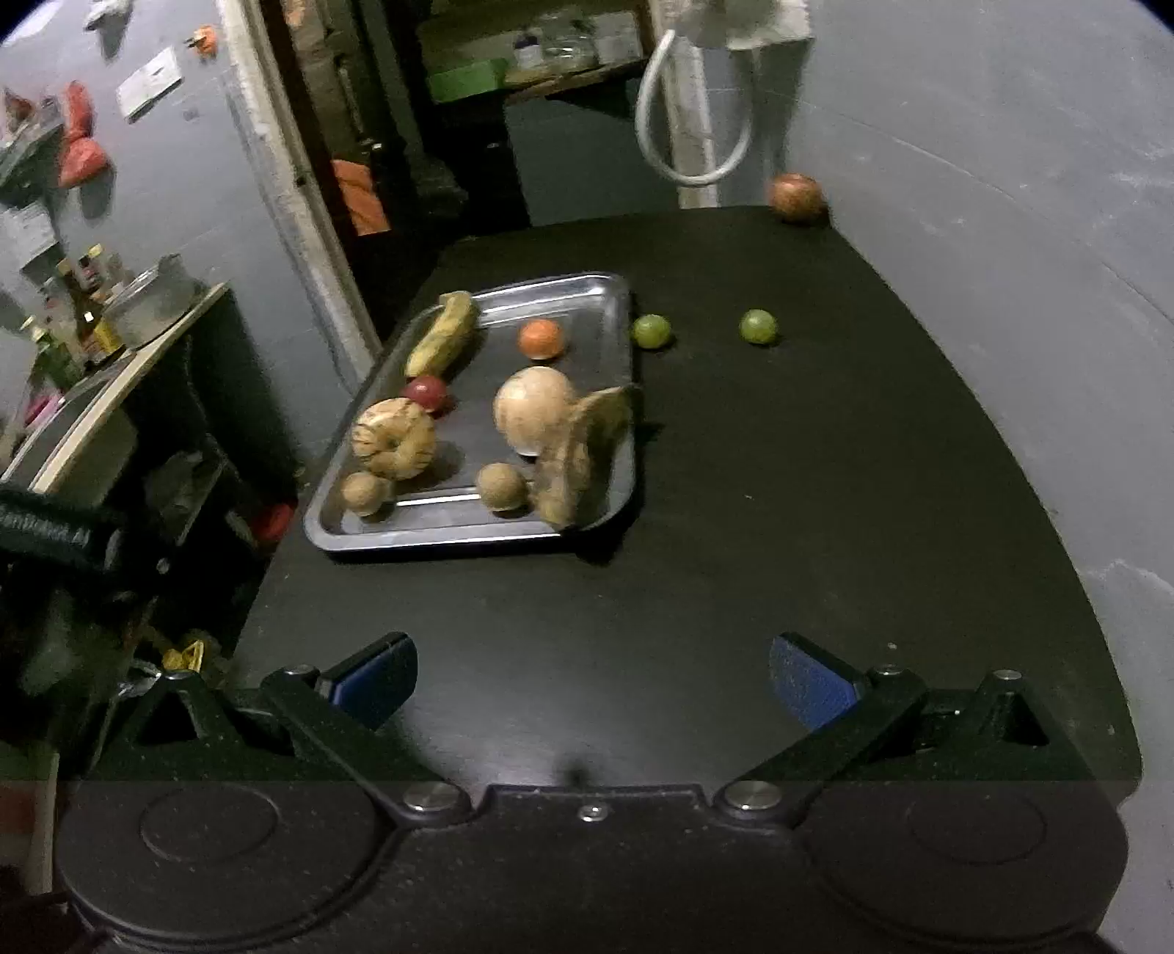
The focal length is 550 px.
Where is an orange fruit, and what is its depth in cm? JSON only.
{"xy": [542, 337], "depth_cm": 40.2}
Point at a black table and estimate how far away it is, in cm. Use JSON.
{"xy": [734, 550], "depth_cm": 27.3}
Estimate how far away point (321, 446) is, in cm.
125.6
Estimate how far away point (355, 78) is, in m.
1.16
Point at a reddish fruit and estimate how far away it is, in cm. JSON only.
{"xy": [796, 196], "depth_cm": 52.3}
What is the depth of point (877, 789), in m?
0.05
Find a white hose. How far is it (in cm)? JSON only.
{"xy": [645, 117], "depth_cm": 63.4}
